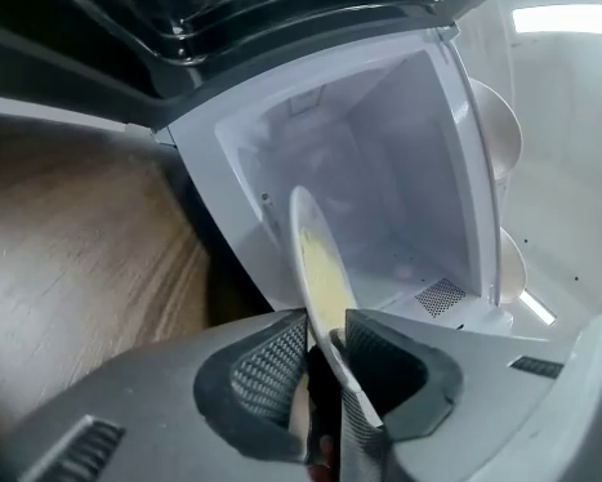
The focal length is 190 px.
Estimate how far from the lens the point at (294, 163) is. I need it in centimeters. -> Depth: 35.7 centimeters.
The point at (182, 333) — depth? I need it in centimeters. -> It's about 9.2 centimeters away.
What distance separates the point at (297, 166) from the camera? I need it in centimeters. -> The point at (297, 166) sits about 36.0 centimeters away.
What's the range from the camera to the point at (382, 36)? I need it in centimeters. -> Its depth is about 8.0 centimeters.
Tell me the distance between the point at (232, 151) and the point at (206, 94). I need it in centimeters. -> Approximately 4.1 centimeters.
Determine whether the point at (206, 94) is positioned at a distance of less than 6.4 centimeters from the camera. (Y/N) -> N
